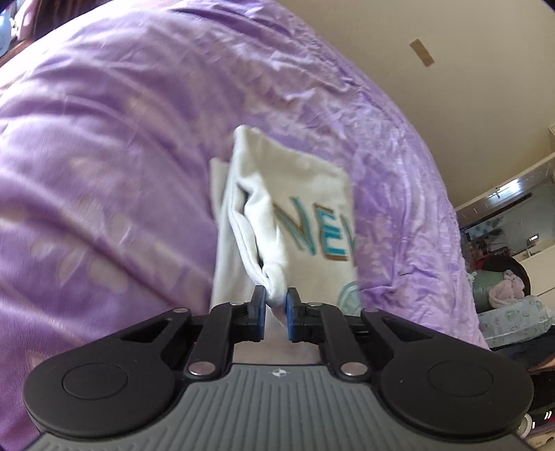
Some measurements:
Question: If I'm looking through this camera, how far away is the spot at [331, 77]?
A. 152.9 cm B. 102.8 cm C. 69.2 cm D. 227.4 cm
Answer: C. 69.2 cm

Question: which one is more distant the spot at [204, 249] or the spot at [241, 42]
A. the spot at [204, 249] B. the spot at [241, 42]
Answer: B. the spot at [241, 42]

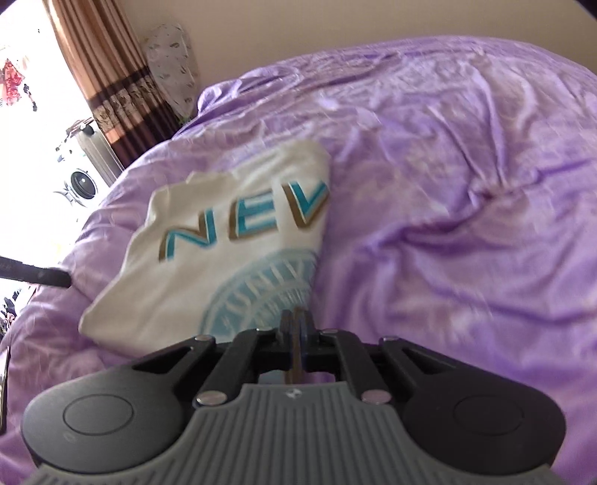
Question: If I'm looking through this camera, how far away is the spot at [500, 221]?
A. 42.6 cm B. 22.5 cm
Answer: B. 22.5 cm

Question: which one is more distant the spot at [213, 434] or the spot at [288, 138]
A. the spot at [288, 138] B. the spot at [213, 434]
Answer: A. the spot at [288, 138]

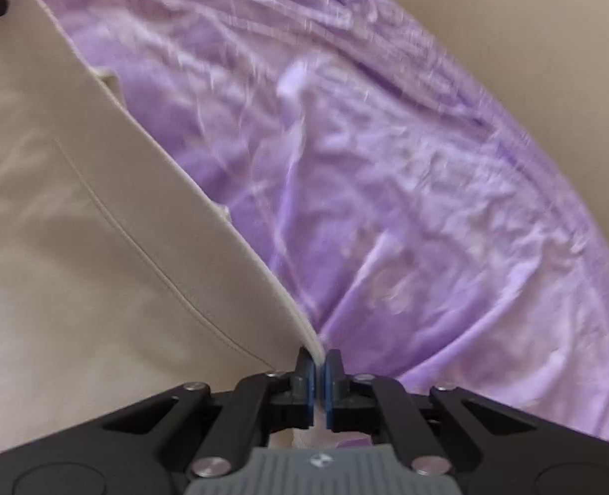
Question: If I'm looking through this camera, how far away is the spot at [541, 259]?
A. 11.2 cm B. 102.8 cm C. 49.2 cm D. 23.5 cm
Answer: C. 49.2 cm

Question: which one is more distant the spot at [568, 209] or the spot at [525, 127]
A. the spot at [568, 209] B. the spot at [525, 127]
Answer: B. the spot at [525, 127]

